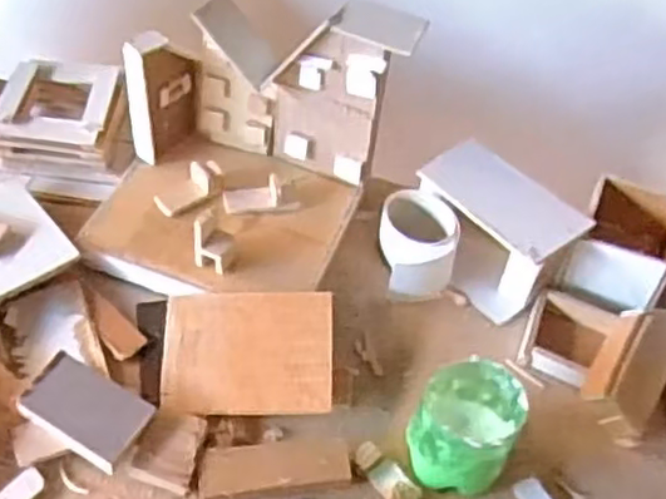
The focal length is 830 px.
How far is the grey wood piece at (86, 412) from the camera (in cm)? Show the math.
Edge pixels: (36, 377), (134, 442)
Physical span ≈ 7.2 cm
Span in the image = √((134 - 36)² + (442 - 377)²) = 118 px
Distance = focal length × physical span / span in the image = 830 × 7.2 / 118 = 50.6 cm
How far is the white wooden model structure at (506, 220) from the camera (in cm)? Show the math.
Edge pixels: (416, 171), (543, 275)
Physical span ≈ 12.0 cm
Span in the image = √((543 - 416)² + (275 - 171)²) = 164 px
Distance = focal length × physical span / span in the image = 830 × 12.0 / 164 = 60.7 cm
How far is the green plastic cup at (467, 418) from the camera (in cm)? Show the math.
Edge pixels: (495, 361), (434, 490)
Physical span ≈ 8.5 cm
Span in the image = √((495 - 434)² + (490 - 361)²) = 143 px
Distance = focal length × physical span / span in the image = 830 × 8.5 / 143 = 49.3 cm
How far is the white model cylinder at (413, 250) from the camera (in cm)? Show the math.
Edge pixels: (418, 189), (418, 298)
Physical span ≈ 7.9 cm
Span in the image = 298 - 189 = 109 px
Distance = focal length × physical span / span in the image = 830 × 7.9 / 109 = 60.2 cm
